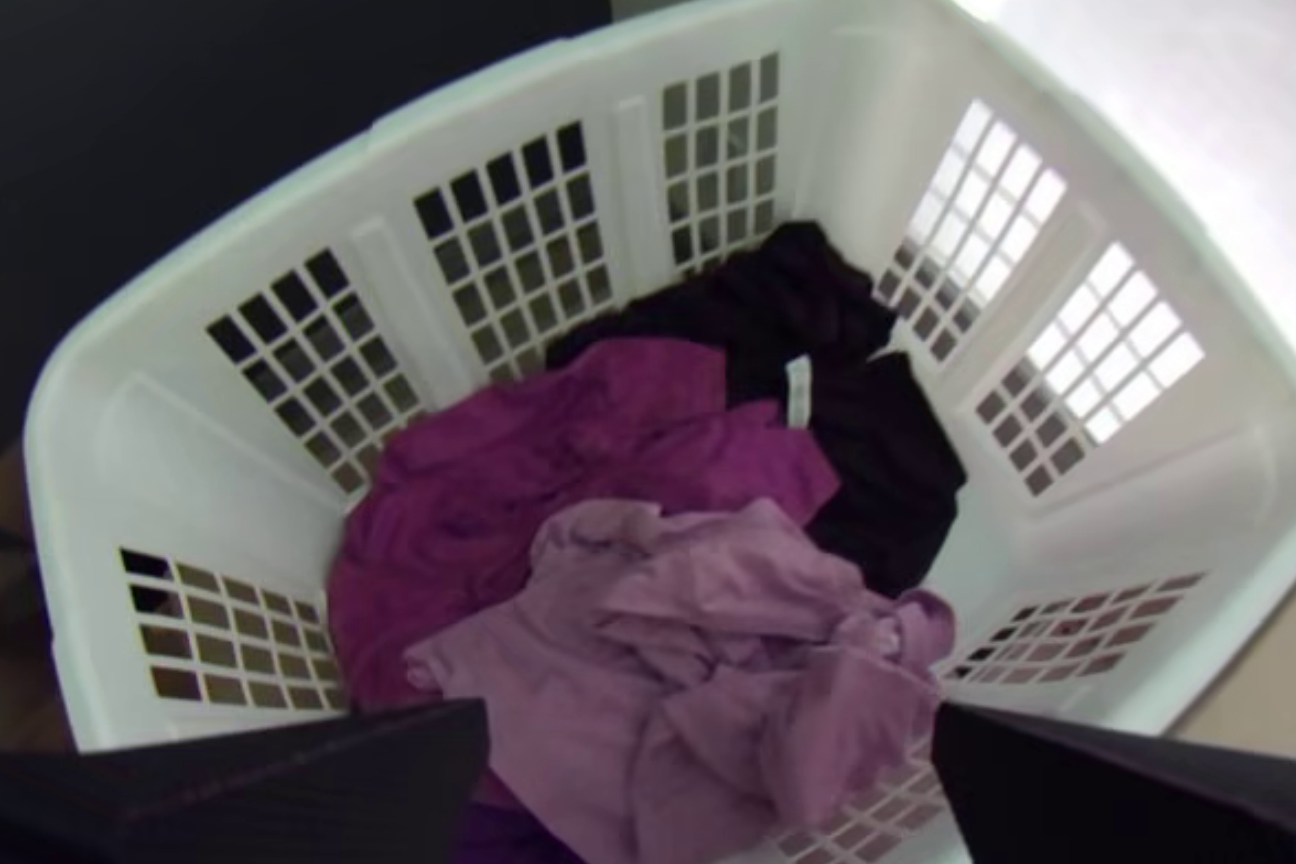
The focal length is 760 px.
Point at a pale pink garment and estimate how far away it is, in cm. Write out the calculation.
Pixel: (697, 673)
Edge pixels: (536, 814), (821, 551)
Size in pixels = sqrt((821 - 536)**2 + (814 - 551)**2) = 388 px
True size ~ 20.9 cm
Distance from the camera = focal length * true size / size in pixels = 760 * 20.9 / 388 = 40.9 cm
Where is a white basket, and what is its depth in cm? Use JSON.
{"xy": [814, 98], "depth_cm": 42.1}
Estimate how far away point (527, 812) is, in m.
0.388
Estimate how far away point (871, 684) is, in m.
0.347
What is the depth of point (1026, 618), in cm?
45.0
